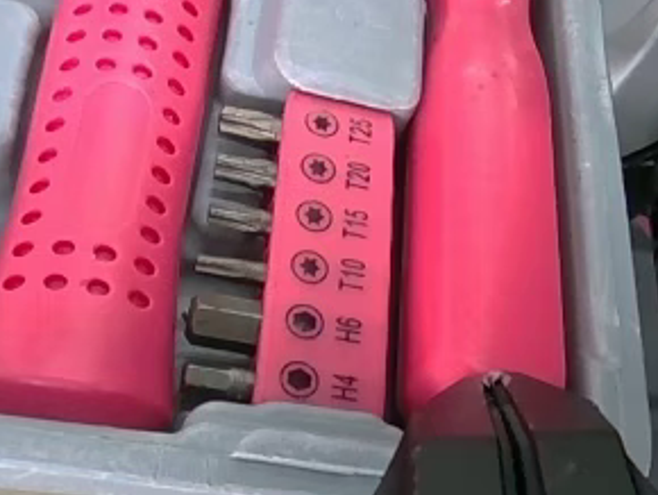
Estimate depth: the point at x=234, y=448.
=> 9 cm
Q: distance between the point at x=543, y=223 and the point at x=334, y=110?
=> 3 cm
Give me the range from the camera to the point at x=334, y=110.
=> 12 cm
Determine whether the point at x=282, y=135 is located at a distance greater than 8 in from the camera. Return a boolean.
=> false
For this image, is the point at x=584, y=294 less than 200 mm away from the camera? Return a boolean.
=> true
